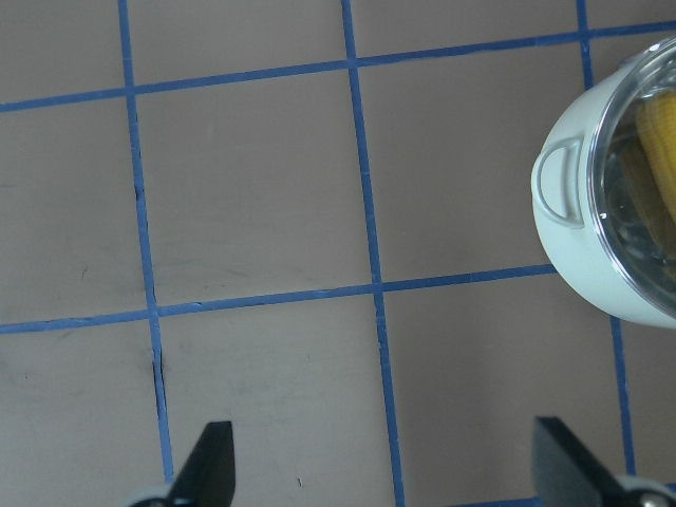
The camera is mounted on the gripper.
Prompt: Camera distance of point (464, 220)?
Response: approximately 50.8 cm

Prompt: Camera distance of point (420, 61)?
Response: approximately 51.1 cm

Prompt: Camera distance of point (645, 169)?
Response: approximately 44.0 cm

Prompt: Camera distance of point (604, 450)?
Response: approximately 49.9 cm

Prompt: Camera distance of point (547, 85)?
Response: approximately 50.6 cm

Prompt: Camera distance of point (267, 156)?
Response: approximately 51.5 cm

